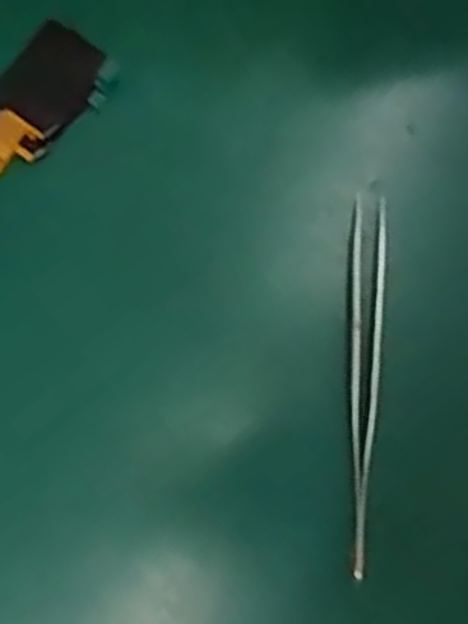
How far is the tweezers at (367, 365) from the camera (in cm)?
30.6
